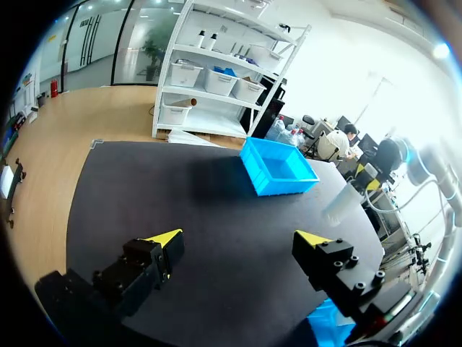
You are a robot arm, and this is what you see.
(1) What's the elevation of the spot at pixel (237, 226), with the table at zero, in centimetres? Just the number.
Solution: 0.0
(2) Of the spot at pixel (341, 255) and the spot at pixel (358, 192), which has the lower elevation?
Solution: spot at pixel (358, 192)
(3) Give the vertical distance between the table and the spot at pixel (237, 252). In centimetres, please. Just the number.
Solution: 0.0
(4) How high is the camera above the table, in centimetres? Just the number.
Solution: 27.4
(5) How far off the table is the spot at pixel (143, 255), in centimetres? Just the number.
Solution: 19.2
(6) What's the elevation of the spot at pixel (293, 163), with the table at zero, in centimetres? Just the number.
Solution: 3.0
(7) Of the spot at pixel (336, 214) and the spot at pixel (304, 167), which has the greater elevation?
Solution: spot at pixel (336, 214)
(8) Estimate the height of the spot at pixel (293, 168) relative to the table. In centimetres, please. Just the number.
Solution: 1.8
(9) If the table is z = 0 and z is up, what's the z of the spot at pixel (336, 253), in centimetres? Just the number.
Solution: 23.0
